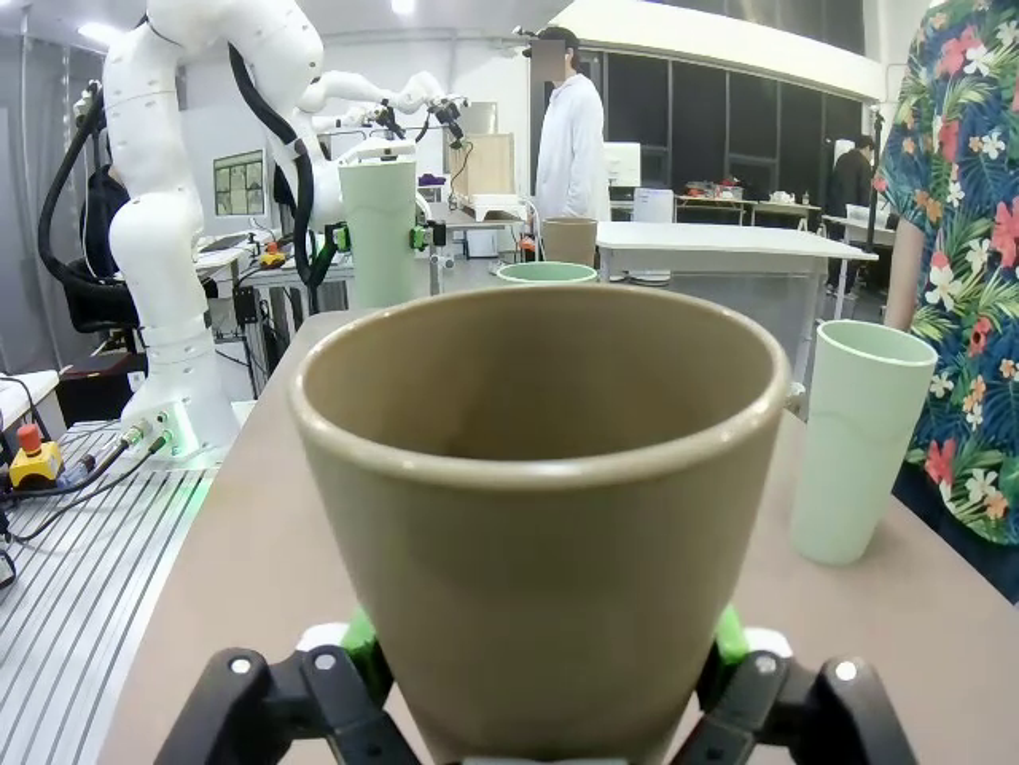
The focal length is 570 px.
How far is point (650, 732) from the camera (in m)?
0.088
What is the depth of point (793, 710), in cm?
8.2
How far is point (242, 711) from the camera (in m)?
0.076
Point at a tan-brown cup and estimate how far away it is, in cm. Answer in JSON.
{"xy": [521, 526], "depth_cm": 5.9}
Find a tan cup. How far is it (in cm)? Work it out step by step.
Location: (567, 238)
Endpoints: (542, 238), (594, 242)
Apparent size = sqrt((594 - 542)^2 + (242 - 238)^2) = 52 px
Real size ≈ 8.1 cm
Distance = focal length * real size / apparent size = 570 * 8.1 / 52 = 88.8 cm
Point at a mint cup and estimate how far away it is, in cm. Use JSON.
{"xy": [871, 367], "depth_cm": 28.9}
